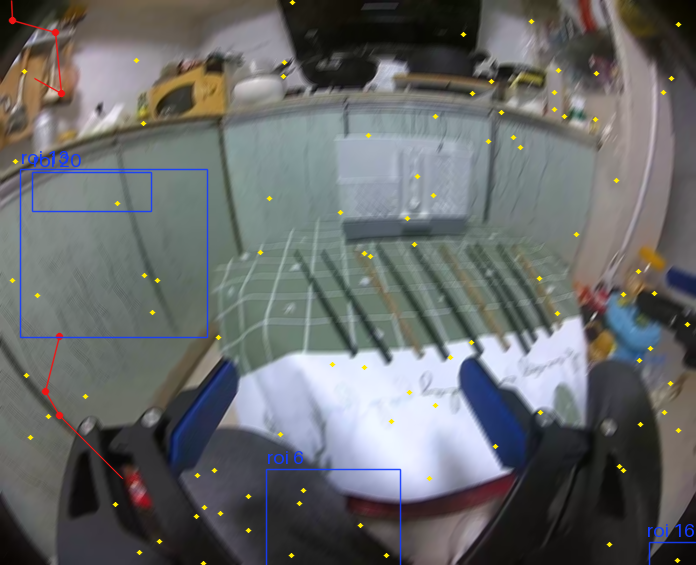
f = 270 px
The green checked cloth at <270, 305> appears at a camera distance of 31.9 cm.
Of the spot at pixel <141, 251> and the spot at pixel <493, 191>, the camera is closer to the spot at pixel <141, 251>.
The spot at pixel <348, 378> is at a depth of 22.7 cm.
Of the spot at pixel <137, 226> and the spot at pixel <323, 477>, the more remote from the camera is the spot at pixel <137, 226>.
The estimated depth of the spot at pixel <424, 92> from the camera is 60.4 cm.
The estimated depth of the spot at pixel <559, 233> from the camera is 71.7 cm.
